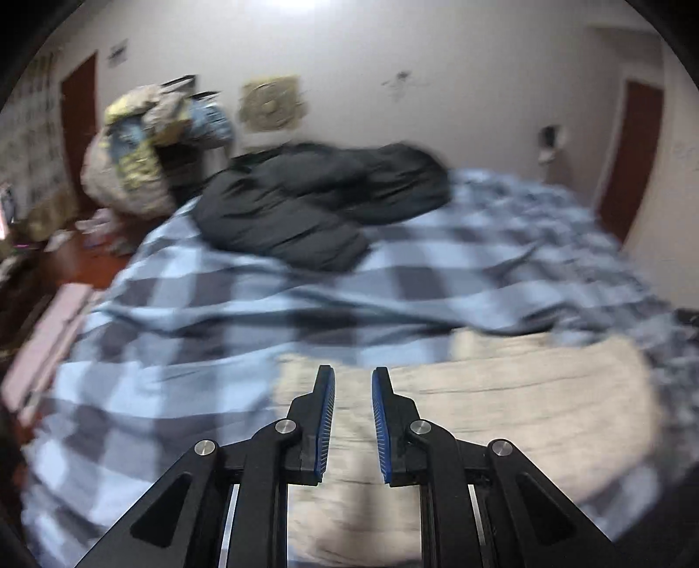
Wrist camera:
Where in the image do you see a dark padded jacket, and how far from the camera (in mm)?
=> (x=315, y=210), 503 millimetres
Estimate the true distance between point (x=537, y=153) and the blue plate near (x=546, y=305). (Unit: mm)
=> No blue plate in view, so I can't say.
